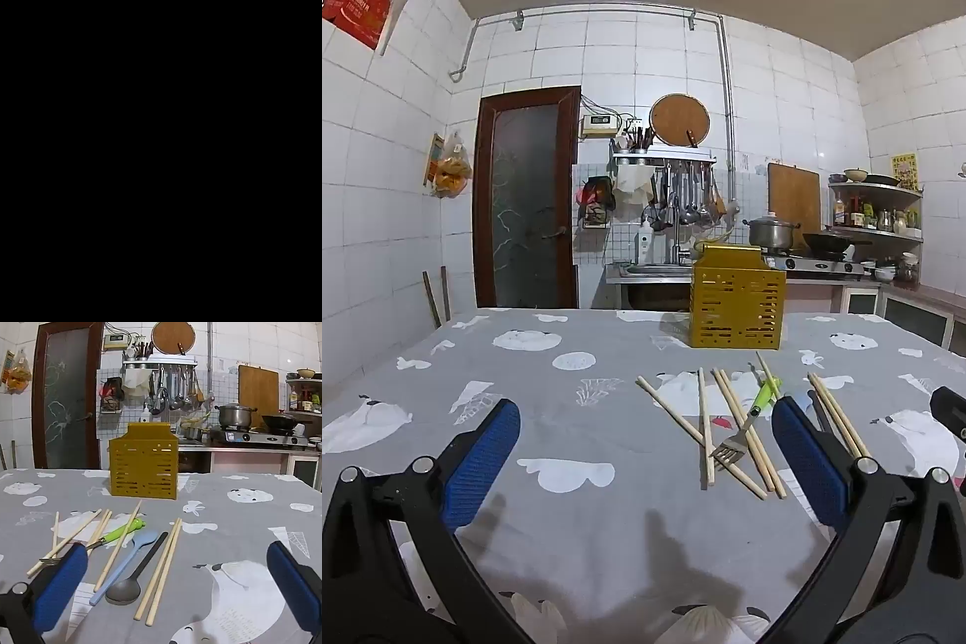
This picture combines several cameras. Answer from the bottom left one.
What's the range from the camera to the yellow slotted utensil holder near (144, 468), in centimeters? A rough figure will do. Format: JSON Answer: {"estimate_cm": 47}
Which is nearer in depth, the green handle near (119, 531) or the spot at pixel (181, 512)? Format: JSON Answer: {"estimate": "green handle near (119, 531)"}
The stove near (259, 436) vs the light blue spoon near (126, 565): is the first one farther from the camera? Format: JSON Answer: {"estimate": true}
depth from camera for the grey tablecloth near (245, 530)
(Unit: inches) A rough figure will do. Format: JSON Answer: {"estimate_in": 13}
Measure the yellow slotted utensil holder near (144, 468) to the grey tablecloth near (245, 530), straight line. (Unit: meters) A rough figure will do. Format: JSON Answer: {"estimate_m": 0.25}
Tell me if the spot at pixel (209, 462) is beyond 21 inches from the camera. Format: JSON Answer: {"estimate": true}
